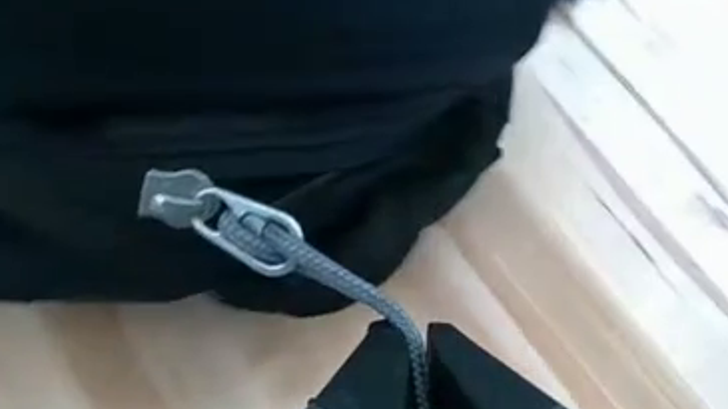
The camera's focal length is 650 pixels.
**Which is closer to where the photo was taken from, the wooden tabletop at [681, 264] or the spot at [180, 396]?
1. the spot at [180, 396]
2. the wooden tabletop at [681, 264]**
1.

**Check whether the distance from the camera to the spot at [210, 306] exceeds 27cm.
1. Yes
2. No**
2.

